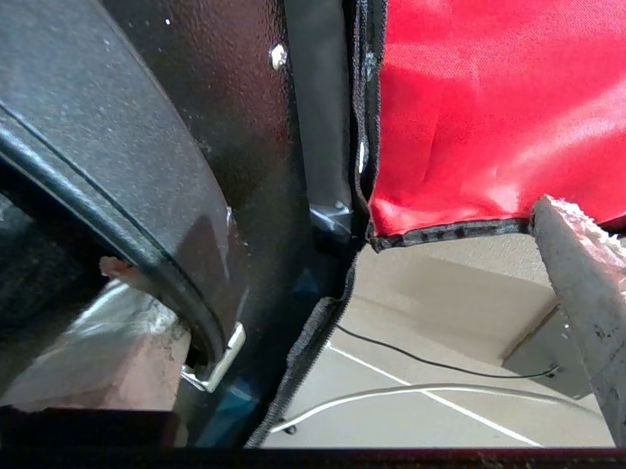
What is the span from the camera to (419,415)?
2.148ft

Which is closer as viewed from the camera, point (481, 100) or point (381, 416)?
point (481, 100)

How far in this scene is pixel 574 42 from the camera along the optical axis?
182 mm

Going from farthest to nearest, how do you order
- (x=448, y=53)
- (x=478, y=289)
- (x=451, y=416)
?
(x=451, y=416), (x=478, y=289), (x=448, y=53)

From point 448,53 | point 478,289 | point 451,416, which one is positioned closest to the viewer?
point 448,53

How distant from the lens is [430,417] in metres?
0.651

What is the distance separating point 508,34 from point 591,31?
0.118ft

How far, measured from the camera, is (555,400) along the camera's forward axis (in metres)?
0.511

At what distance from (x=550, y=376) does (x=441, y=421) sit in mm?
223

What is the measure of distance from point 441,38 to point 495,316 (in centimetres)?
34.8

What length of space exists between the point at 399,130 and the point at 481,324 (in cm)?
33.1

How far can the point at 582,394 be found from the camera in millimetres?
478

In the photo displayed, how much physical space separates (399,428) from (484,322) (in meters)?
0.281

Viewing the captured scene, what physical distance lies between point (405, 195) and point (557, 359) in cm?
34.2

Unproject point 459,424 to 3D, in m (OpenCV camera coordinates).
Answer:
(0.230, 0.299, 0.640)

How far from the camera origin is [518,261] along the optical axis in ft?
1.231

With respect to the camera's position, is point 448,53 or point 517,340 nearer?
point 448,53

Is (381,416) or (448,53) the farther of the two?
(381,416)

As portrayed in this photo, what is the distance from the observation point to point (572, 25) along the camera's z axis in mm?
177

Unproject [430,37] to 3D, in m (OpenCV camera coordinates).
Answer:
(0.054, -0.091, 0.190)

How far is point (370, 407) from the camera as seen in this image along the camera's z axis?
67.2cm

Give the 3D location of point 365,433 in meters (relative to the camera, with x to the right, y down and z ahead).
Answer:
(0.083, 0.314, 0.652)

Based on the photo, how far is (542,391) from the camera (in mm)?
513
